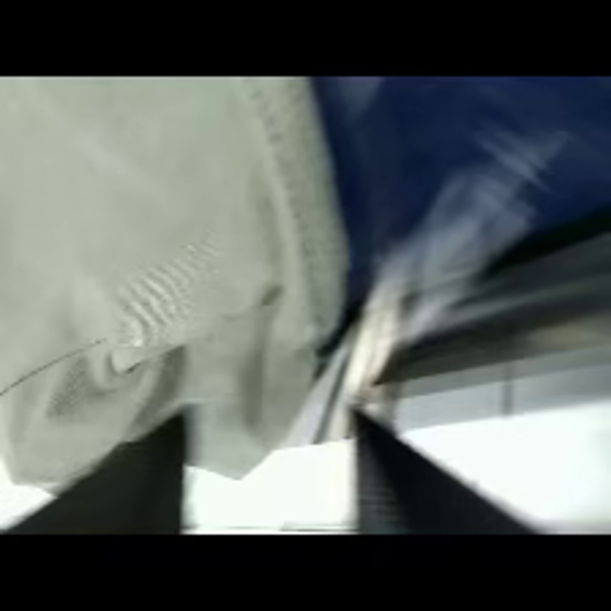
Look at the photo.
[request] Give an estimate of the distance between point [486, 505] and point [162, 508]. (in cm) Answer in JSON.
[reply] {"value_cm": 8.1}
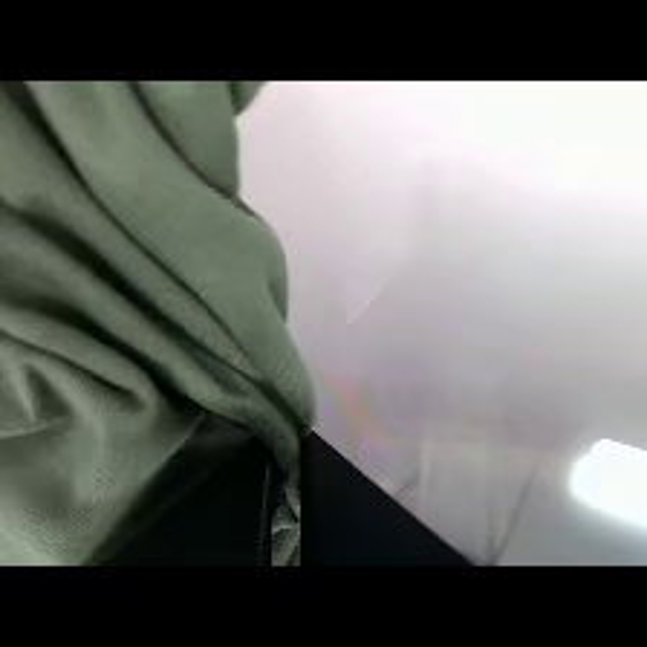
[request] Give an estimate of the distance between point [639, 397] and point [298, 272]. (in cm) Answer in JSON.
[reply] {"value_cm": 7.1}
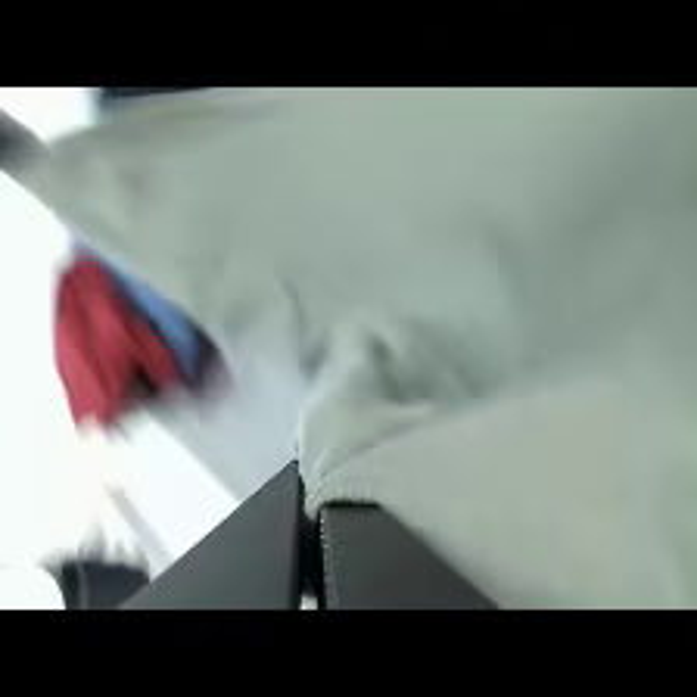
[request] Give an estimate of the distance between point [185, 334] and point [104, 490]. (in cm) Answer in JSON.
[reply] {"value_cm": 22.6}
